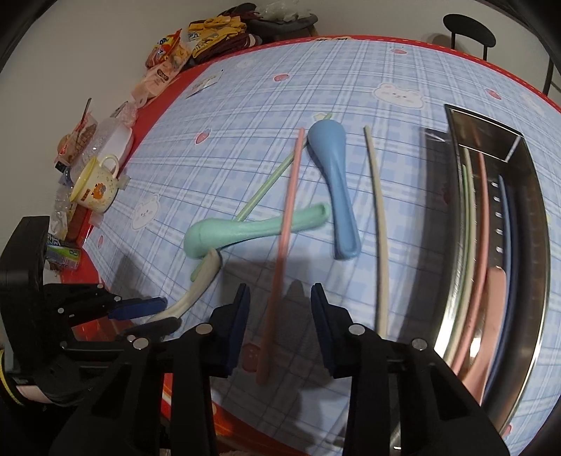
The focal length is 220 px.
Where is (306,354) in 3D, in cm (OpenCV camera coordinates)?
(1.9, 8.6, 13.5)

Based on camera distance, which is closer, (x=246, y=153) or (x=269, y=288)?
(x=269, y=288)

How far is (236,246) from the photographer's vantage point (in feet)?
0.62

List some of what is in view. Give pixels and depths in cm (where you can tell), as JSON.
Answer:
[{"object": "steel utensil tray", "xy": [533, 196]}, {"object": "pink plastic chopstick", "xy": [284, 225], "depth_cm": 17.5}]

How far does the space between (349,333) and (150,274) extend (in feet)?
0.75

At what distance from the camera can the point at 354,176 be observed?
175mm

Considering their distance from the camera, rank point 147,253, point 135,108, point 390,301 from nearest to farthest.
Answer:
point 390,301 < point 147,253 < point 135,108

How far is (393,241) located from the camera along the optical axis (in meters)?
0.14

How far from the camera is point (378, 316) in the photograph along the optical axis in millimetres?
127

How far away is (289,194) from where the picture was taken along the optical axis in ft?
0.61

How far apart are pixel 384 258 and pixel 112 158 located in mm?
462

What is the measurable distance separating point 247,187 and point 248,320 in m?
0.13

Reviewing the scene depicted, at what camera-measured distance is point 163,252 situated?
222 millimetres

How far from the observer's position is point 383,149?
0.17m

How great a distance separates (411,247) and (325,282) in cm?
7.0

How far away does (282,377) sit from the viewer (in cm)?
13.3

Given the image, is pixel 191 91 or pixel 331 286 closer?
pixel 331 286

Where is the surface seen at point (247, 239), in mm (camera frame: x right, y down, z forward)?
(-28, 5, 185)
